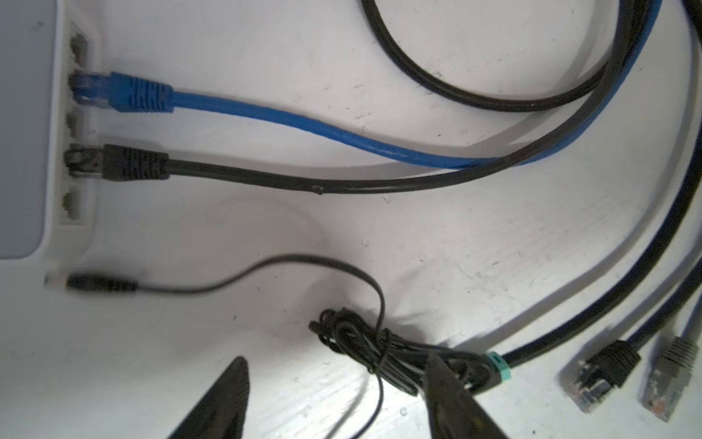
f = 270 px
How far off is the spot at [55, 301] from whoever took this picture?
The estimated depth of the spot at [55, 301] from the camera is 0.110 meters.
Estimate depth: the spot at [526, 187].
In this image, the depth of the spot at [526, 187] is roughly 0.159 meters.
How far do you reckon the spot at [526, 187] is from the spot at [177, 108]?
Between the spot at [526, 187] and the spot at [177, 108], the distance is 0.186 meters.
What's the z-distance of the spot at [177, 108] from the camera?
The spot at [177, 108] is at a depth of 0.122 meters.
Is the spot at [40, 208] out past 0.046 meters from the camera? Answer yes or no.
yes
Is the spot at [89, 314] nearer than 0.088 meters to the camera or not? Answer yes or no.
no
